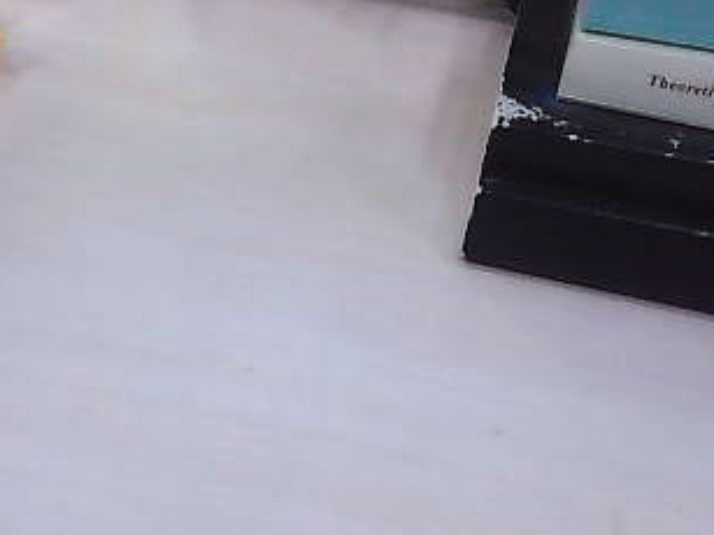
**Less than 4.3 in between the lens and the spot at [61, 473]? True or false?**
false

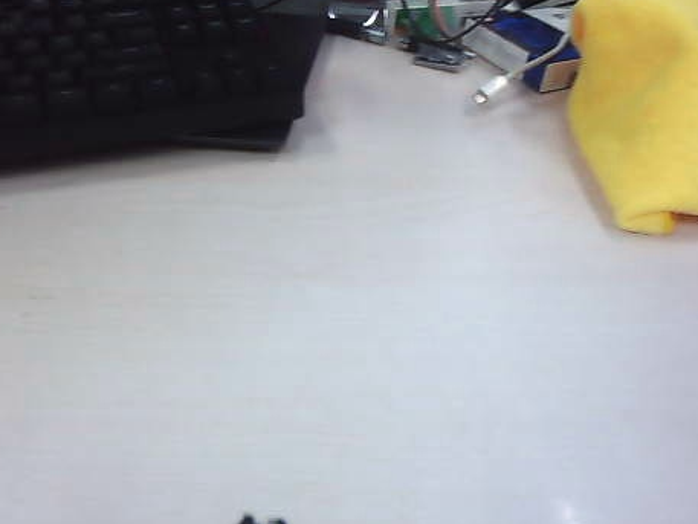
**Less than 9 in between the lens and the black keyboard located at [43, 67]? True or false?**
false

